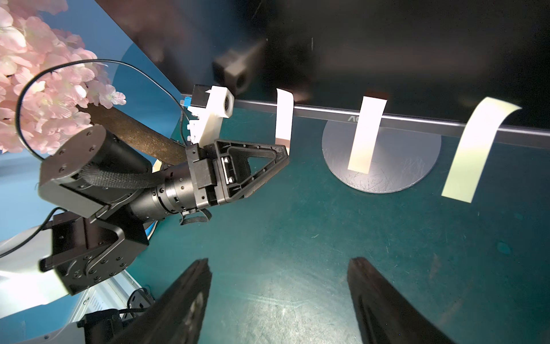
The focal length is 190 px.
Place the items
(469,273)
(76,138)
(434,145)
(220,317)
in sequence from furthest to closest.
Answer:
(220,317) → (434,145) → (469,273) → (76,138)

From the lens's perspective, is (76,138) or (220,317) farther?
(220,317)

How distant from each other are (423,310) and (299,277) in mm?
183

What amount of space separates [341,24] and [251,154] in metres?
0.145

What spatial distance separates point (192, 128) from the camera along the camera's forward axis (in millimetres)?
243

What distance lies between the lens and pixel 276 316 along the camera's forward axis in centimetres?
34.4

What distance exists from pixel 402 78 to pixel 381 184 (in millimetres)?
226

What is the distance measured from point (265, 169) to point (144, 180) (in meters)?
0.126

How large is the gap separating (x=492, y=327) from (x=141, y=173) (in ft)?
1.478

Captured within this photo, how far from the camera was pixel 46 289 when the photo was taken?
0.624 ft

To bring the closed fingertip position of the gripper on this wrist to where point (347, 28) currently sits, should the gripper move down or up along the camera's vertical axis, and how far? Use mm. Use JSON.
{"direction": "up", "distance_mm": 143}

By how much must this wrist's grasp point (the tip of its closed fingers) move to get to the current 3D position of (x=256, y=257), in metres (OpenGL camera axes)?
(-0.038, -0.130, -0.301)

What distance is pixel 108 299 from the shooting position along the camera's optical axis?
516 mm

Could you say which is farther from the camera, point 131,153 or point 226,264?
point 226,264

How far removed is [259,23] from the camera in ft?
0.559

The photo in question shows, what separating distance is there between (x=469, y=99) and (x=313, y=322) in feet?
1.144

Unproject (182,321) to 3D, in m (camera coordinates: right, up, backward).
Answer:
(-0.036, -0.058, -0.075)

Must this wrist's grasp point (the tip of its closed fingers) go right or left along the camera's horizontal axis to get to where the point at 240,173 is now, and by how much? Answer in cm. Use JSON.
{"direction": "left", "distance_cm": 3.9}

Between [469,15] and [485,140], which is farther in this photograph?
[485,140]

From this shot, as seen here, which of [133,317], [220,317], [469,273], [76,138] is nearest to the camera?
[76,138]

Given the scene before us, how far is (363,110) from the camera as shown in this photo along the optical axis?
0.190 m

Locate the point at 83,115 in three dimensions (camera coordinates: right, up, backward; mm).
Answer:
(-314, 73, -315)

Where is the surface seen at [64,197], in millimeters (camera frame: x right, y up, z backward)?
(-190, -29, -174)

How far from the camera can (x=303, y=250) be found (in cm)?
36.4

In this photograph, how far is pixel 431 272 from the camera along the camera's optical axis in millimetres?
282

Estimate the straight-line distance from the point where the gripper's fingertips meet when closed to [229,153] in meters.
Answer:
0.142

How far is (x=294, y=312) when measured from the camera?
33.4 centimetres
